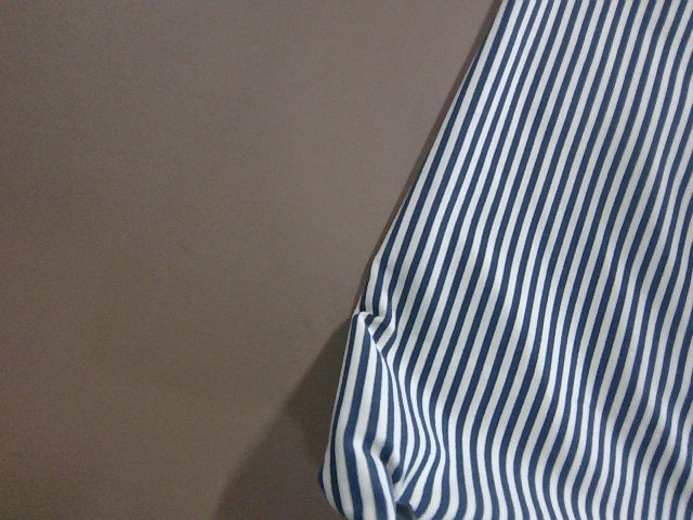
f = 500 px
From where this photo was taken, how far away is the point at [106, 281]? I'd say 8.4 in.
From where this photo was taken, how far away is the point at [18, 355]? I'd say 8.2 in.
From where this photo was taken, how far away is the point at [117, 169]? I'd say 8.6 in.
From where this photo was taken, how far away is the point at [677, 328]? I'd say 8.4 in.
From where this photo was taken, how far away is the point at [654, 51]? I'd say 8.9 in.
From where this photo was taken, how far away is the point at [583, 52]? I'd say 8.8 in.
